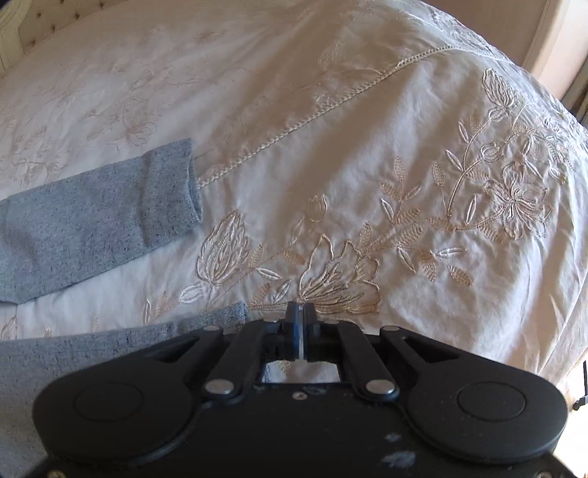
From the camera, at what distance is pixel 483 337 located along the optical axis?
0.403 ft

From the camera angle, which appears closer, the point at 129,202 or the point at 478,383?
the point at 478,383

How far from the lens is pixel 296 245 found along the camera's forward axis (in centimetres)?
17.1

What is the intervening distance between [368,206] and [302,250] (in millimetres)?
49

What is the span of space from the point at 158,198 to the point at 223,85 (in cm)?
19.7

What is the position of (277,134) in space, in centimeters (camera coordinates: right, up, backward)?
(-1.9, 8.7, -20.9)

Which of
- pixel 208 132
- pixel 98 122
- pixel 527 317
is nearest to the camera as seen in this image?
pixel 527 317

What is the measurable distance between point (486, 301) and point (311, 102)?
0.199 meters

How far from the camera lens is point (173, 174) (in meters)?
0.222

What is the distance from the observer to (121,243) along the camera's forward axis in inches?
7.39

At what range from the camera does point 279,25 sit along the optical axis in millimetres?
353

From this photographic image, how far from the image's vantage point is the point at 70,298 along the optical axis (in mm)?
163

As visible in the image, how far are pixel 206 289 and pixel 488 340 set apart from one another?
0.178m

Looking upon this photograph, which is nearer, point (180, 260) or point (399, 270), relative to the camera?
point (399, 270)

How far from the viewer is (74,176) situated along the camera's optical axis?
0.241 metres

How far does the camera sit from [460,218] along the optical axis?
0.480ft

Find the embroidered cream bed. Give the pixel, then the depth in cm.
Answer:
(367, 146), 17.5 cm

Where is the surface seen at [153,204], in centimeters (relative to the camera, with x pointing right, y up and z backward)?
(-12.3, 3.1, -20.4)
